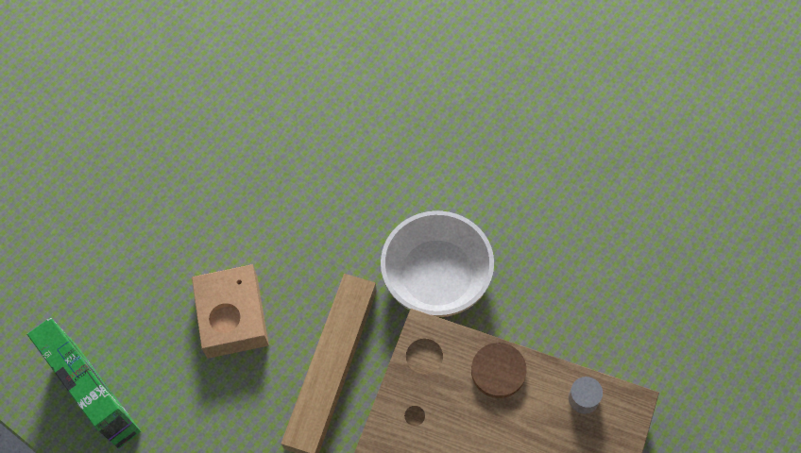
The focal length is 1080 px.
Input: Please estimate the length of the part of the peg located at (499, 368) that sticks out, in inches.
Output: about 0.3 inches
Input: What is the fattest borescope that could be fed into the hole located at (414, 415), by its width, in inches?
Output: about 0.6 inches
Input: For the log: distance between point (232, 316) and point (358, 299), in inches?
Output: about 4.1 inches
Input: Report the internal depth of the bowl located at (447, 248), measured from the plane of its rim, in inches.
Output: about 0.9 inches
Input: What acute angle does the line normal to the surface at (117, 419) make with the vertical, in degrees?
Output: about 90 degrees
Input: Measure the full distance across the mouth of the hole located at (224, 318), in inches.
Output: about 1.0 inches
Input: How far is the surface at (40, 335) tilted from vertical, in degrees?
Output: about 90 degrees
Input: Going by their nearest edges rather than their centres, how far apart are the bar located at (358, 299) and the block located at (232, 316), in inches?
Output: about 1.7 inches
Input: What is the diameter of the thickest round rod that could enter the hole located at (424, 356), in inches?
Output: about 1.1 inches
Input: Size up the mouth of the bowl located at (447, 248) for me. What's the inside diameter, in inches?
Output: about 3.4 inches
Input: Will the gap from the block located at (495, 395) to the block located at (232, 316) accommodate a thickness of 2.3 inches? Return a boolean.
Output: true
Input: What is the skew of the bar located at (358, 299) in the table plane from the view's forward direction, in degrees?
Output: about 21 degrees
